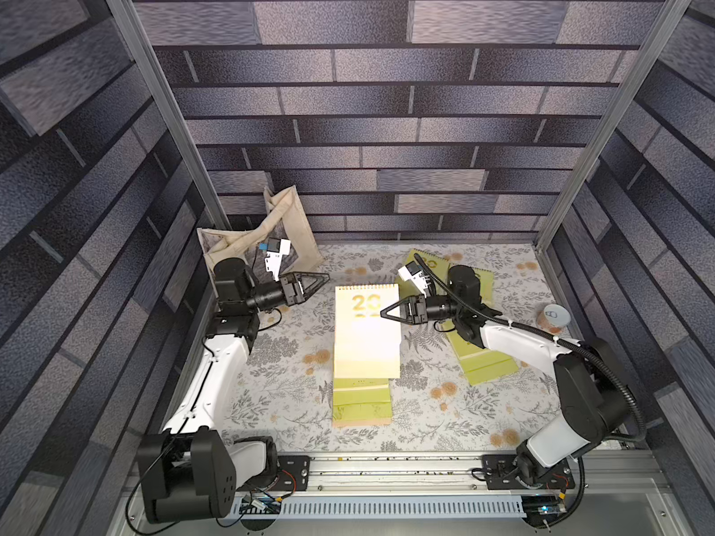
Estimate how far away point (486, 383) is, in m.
0.89
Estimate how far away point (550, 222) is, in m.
1.17
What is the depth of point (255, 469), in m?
0.61
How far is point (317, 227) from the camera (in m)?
1.23
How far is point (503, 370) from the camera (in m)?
0.92
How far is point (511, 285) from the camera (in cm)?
111.0
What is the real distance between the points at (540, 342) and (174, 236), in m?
0.94
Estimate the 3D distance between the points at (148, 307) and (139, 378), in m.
0.17
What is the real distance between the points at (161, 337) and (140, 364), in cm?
9.5
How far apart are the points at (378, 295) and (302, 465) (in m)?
0.44
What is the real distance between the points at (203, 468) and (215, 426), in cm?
5.1
